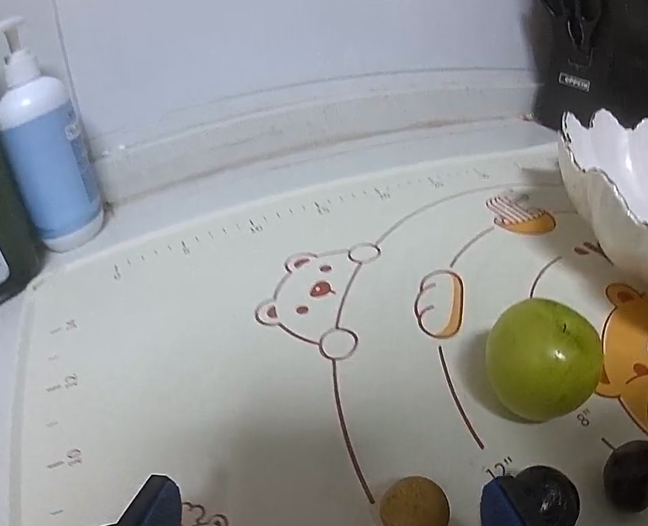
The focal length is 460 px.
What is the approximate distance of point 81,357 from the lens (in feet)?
0.715

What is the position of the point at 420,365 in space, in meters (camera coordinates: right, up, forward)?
(0.043, -0.045, 0.197)

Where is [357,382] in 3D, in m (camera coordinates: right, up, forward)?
(0.015, -0.052, 0.192)

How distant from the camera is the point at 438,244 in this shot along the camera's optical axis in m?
0.281

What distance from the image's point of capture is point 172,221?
333 millimetres

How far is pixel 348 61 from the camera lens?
426 mm

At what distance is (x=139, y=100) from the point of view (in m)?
0.358

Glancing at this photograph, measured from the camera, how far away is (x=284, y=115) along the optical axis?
0.413 meters

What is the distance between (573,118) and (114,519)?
37.7 cm

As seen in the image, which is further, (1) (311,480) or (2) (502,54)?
(2) (502,54)

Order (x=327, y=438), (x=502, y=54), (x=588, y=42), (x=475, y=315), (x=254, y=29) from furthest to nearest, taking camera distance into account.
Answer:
(x=502, y=54) > (x=588, y=42) > (x=254, y=29) > (x=475, y=315) > (x=327, y=438)

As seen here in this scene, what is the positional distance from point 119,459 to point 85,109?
30.2cm

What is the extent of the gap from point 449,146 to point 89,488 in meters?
0.409

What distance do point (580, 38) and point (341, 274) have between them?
0.425 metres

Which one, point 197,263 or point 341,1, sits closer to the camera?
point 197,263

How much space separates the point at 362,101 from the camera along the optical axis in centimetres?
44.0

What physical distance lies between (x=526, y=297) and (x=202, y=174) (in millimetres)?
293

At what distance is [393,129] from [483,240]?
0.743 feet

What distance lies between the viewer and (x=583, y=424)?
162 mm

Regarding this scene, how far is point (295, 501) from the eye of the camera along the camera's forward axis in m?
0.146

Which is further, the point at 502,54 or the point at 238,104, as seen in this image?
the point at 502,54

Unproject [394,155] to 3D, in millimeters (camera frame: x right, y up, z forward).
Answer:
(63, 101, 410)

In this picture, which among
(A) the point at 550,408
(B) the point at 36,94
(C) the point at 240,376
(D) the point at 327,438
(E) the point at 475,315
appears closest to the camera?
(A) the point at 550,408
